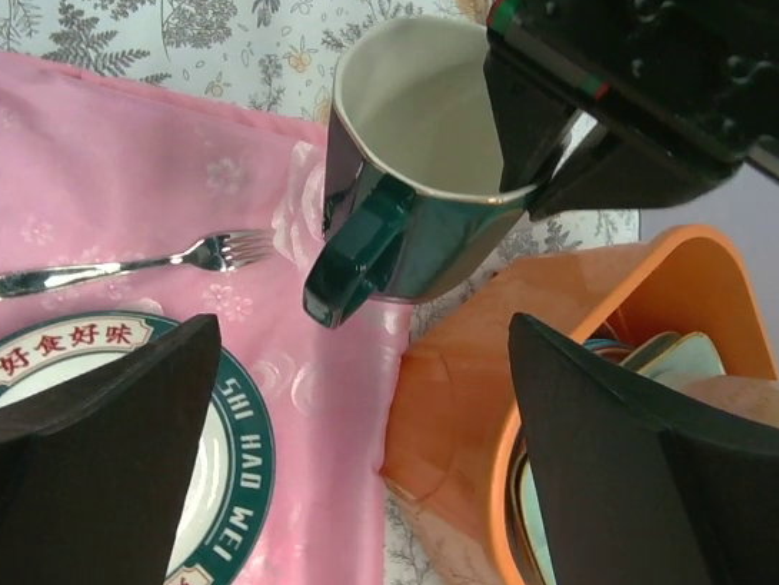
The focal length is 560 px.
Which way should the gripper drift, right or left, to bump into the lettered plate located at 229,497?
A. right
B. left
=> B. left
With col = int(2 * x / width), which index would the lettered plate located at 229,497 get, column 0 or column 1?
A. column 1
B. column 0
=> B. column 0
